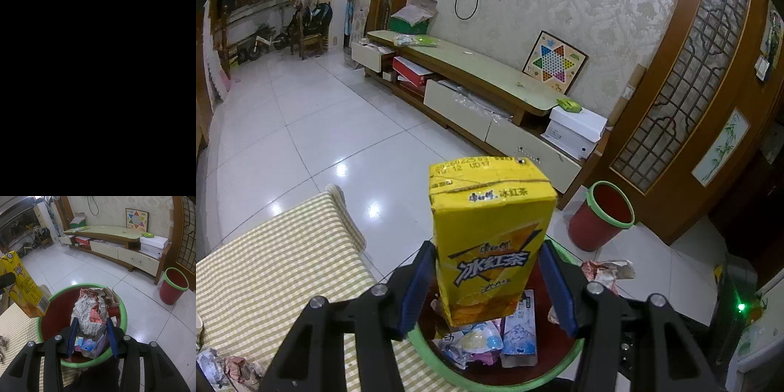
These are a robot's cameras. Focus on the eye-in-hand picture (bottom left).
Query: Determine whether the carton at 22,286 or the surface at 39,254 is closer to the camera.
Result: the carton at 22,286
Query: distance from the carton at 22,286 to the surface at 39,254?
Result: 2937 millimeters
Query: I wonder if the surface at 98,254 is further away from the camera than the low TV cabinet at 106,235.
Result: yes
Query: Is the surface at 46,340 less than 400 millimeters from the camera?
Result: yes
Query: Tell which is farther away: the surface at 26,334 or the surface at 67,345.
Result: the surface at 26,334
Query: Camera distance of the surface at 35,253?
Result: 2452 millimeters
